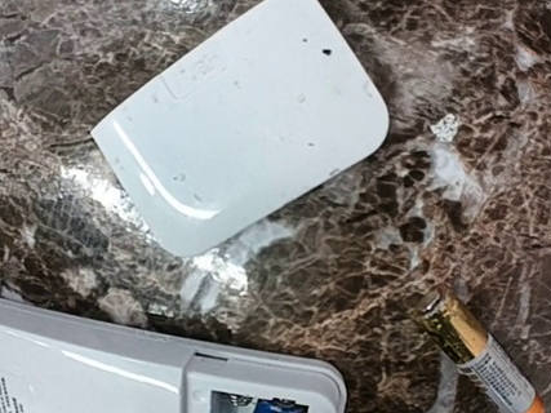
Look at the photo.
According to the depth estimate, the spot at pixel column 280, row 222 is 9.6 cm from the camera.
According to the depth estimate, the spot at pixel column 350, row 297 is 9.6 cm from the camera.
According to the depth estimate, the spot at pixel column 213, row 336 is 10.3 cm from the camera.
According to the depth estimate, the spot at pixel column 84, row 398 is 9.2 cm from the camera.
